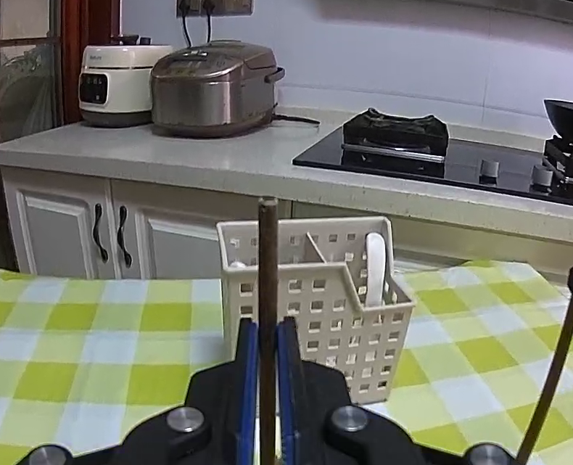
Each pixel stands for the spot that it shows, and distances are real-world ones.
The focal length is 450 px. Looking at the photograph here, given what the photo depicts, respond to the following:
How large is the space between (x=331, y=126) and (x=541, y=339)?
2.681 feet

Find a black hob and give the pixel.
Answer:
[415,162]

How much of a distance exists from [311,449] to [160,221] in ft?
2.686

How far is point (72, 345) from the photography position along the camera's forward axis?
1.390 feet

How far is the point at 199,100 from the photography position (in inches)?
36.83

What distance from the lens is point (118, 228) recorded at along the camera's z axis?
2.900ft

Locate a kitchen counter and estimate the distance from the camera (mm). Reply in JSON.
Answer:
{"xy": [139, 151], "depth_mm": 853}

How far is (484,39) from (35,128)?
139.3cm

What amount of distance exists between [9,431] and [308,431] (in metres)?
0.353

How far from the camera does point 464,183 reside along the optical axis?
0.700 metres

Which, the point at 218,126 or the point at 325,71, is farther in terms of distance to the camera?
the point at 325,71

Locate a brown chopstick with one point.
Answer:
(268, 253)

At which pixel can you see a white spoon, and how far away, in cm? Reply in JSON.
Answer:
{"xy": [375, 268], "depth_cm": 37.7}

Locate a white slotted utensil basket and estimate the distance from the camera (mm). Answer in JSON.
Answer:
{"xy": [328, 318], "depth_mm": 324}

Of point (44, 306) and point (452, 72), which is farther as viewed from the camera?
point (452, 72)

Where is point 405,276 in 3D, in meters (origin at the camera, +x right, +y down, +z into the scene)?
(0.165, 0.061, 0.604)

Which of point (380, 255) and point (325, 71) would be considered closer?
point (380, 255)

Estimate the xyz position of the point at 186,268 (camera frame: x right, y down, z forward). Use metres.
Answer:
(-0.198, 0.071, 0.869)

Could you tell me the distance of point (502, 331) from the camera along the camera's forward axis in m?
0.481

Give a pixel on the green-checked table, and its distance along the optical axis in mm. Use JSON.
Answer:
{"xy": [52, 362], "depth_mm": 394}

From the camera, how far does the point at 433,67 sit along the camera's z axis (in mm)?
1110

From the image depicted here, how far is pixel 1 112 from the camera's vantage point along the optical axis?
1.112 m

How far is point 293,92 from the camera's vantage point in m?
1.255
